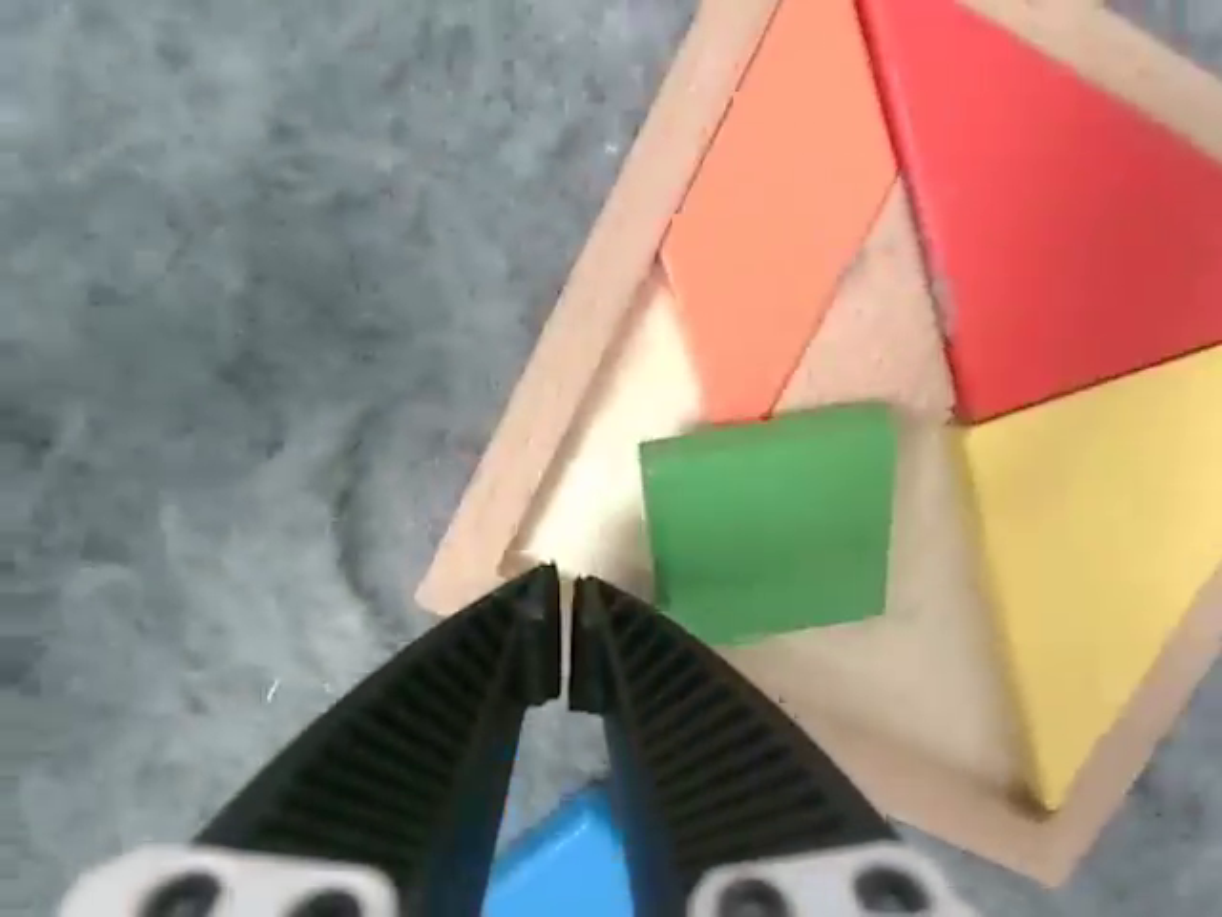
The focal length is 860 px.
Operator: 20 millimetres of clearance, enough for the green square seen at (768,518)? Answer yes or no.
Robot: No
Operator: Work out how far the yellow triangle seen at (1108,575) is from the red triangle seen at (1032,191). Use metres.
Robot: ~0.062 metres
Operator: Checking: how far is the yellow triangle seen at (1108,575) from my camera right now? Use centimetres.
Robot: ~14.1 centimetres
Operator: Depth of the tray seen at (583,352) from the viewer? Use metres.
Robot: ~0.132 metres
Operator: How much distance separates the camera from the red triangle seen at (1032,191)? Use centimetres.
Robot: ~12.9 centimetres
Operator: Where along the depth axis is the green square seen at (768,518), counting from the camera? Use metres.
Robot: ~0.135 metres
